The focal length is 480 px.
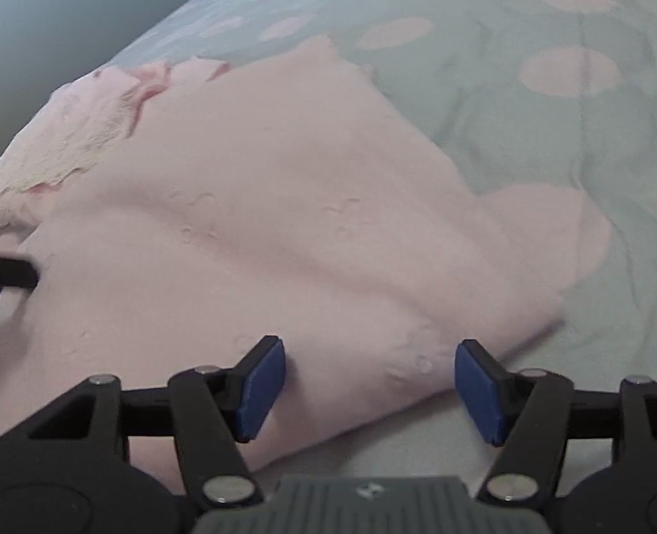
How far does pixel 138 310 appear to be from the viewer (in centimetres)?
20.2

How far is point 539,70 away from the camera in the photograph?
0.960ft

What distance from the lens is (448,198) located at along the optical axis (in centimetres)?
19.7

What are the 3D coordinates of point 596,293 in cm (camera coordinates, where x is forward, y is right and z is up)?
(17.7, 10.9, -1.2)

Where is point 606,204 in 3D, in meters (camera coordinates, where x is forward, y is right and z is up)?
(0.202, 0.131, 0.028)

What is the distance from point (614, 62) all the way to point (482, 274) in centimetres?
21.9

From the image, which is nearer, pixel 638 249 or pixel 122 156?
pixel 638 249

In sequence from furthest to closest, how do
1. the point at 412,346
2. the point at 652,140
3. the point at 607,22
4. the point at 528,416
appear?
the point at 607,22 → the point at 652,140 → the point at 412,346 → the point at 528,416

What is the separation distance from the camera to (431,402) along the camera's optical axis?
0.583ft

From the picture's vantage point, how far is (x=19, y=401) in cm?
17.9

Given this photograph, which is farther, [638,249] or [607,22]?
[607,22]

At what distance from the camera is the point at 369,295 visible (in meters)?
0.180

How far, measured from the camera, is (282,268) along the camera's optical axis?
0.198 m

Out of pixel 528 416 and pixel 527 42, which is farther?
pixel 527 42

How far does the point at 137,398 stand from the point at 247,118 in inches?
7.38

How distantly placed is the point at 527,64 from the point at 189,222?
9.96 inches

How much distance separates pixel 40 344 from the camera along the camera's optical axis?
0.634 feet

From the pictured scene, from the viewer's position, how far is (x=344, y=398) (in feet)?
0.550

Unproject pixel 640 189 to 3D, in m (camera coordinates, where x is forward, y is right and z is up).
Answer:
(0.199, 0.151, 0.036)

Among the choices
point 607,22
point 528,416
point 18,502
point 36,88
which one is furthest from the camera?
point 36,88

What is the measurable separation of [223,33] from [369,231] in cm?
56.1

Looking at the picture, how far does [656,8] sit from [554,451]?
16.85 inches

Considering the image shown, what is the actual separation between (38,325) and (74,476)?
188 millimetres
